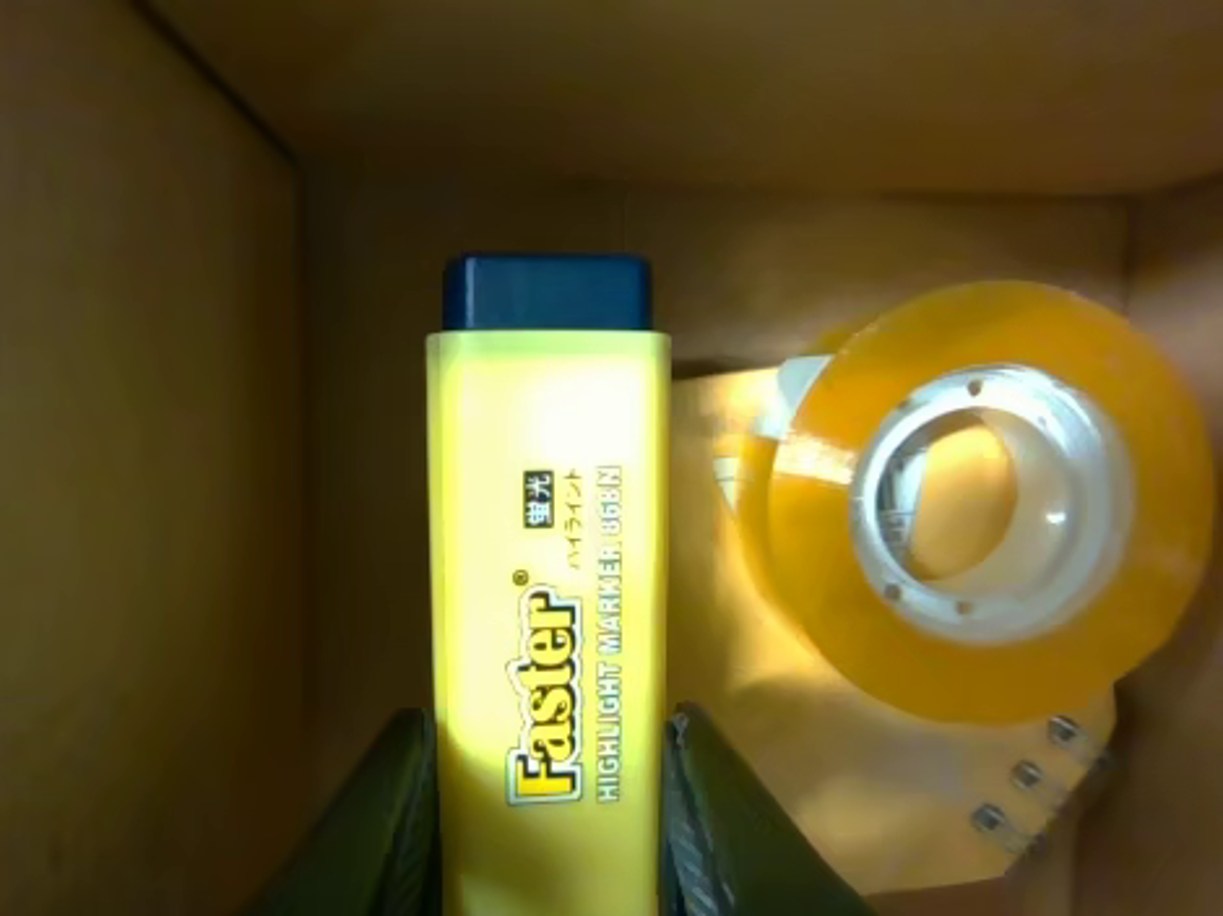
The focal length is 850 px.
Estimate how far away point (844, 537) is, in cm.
10.7
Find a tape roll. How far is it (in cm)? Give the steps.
Position in the image: (977, 537)
Edges: (819, 649), (1151, 348)
Span in the image = √((1151 - 819)² + (649 - 348)²) = 448 px
Actual span ≈ 5.4 cm
Depth = focal length · actual span / span in the image = 850 · 5.4 / 448 = 10.2 cm
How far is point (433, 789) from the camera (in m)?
0.09
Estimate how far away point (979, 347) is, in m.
0.10
